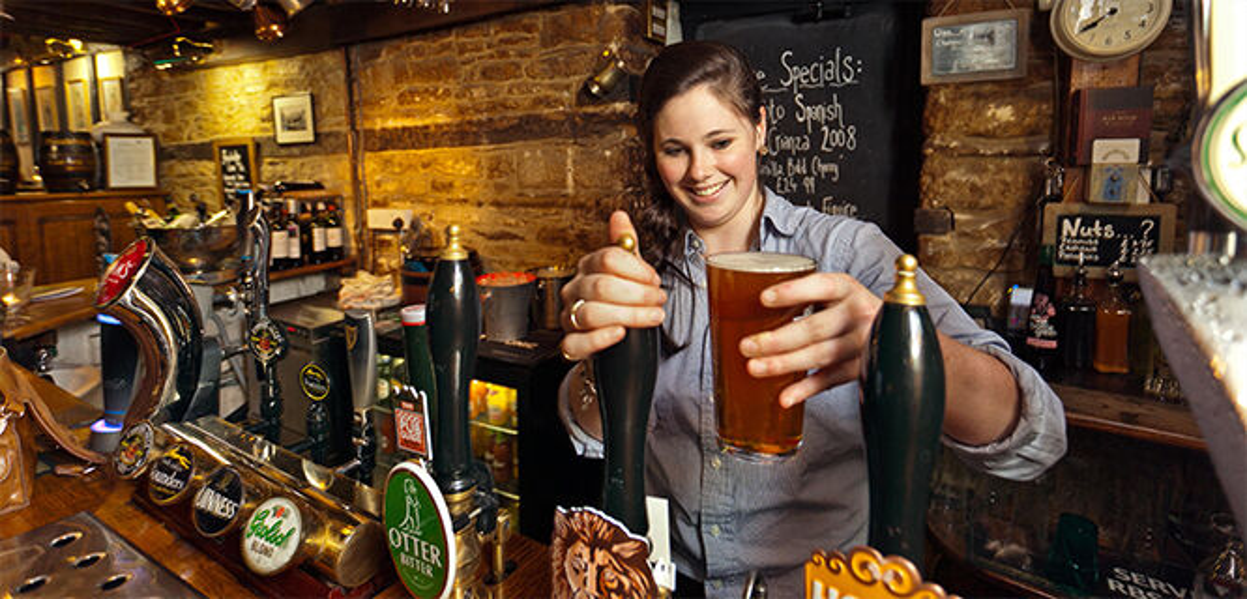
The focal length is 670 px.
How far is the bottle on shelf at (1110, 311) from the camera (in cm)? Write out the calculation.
Edge pixels: (1115, 262), (1110, 374)
Real size: about 38.7 cm
Apparent size = sqrt((1115 - 1110)^2 + (374 - 262)^2) = 112 px
Depth = focal length * real size / apparent size = 670 * 38.7 / 112 = 231.5 cm
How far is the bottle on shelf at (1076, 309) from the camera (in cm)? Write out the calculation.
Edge pixels: (1078, 259), (1077, 373)
Real size: about 40.1 cm
Apparent size = sqrt((1078 - 1077)^2 + (373 - 259)^2) = 114 px
Depth = focal length * real size / apparent size = 670 * 40.1 / 114 = 235.7 cm
